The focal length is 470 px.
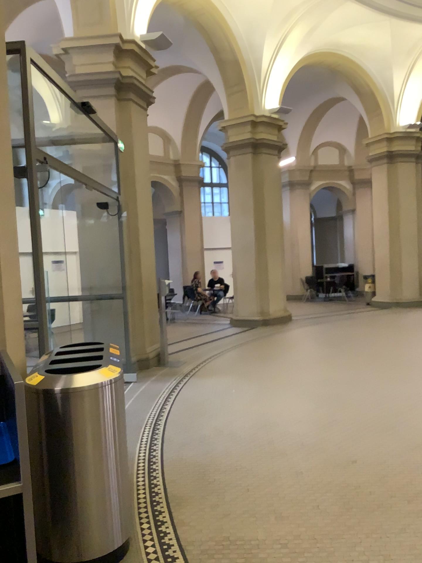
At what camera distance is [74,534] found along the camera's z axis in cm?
233

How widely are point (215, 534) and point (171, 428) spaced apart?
173 centimetres

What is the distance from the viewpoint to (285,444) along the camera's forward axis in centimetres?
388

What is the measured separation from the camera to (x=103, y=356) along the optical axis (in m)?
3.11

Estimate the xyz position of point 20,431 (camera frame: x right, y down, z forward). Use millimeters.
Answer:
(-678, 533, 1663)

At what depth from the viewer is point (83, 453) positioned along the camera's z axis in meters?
2.34

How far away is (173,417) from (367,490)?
6.84 feet

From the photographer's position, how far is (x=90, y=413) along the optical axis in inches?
93.1

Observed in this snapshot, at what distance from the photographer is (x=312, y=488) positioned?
3131 millimetres

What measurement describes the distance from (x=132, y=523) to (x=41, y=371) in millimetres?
961

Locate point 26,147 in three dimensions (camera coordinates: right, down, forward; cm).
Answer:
(-120, -86, 306)

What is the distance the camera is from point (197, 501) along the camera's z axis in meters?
3.03

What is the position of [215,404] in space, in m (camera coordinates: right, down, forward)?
(0.04, 1.31, 4.95)

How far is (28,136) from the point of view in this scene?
3.06 metres

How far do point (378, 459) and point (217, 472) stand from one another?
120 centimetres

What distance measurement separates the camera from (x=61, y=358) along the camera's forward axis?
2914 mm
